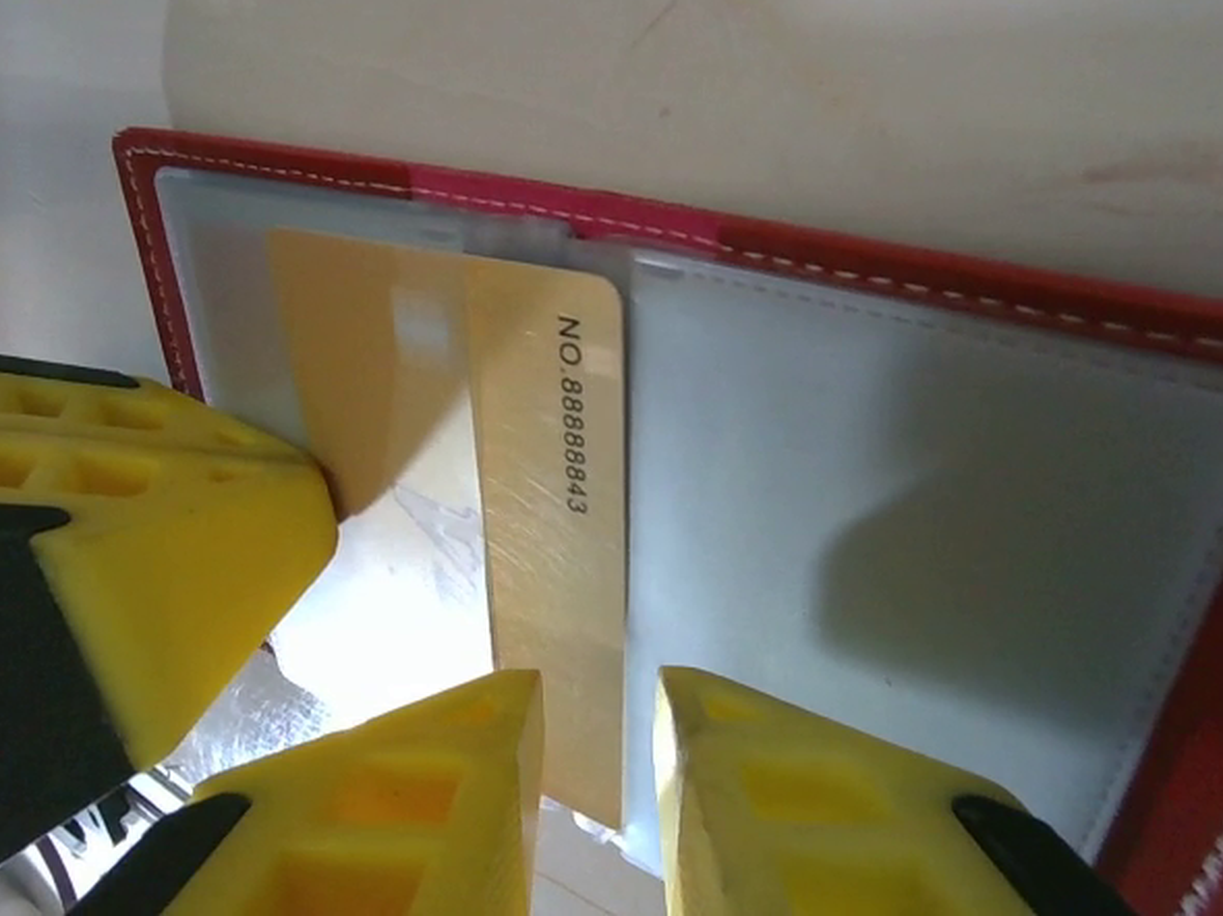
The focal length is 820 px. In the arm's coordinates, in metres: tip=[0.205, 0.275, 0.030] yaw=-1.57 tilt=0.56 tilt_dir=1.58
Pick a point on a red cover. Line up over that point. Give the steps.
Red cover: pixel (1180, 852)
Going straight down, the gripper lands at: (665, 631)
Gap right in the image ~ 0.057 m
Gap up in the image ~ -0.002 m
Image right, in the arm's axes = (cos(yaw), sin(yaw)) = (cos(-1.57), sin(-1.57)) = (0.001, -1.000)
Image up, in the arm's axes = (-sin(yaw), cos(yaw)) = (1.000, 0.001)
Move = gap right * image right + gap up * image up = 0.057 * (0.001, -1.000) + (-0.002) * (1.000, 0.001) = (-0.002, -0.057) m
Target = tip + move = (0.205, 0.275) + (-0.002, -0.057) = (0.203, 0.218) m
Distance to move = sqrt((-0.002)**2 + (-0.057)**2) = 0.057 m
Lined up to begin with (within 0.02 m)? 0.057 >= 0.02, so no
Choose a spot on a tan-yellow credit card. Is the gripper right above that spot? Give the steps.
Tan-yellow credit card: pixel (396, 330)
Going straight down, the gripper lands at: (665, 631)
Gap right in the image ~ -0.040 m
Gap up in the image ~ 0.033 m
Image right, in the arm's axes = (cos(yaw), sin(yaw)) = (cos(-1.57), sin(-1.57)) = (0.001, -1.000)
Image up, in the arm's axes = (-sin(yaw), cos(yaw)) = (1.000, 0.001)
Move = gap right * image right + gap up * image up = -0.040 * (0.001, -1.000) + 0.033 * (1.000, 0.001) = (0.033, 0.040) m
Target = tip + move = (0.205, 0.275) + (0.033, 0.040) = (0.238, 0.315) m
Distance to move = sqrt(0.033**2 + 0.040**2) = 0.052 m
Lined up (within 0.02 m)? 0.052 >= 0.02, so no
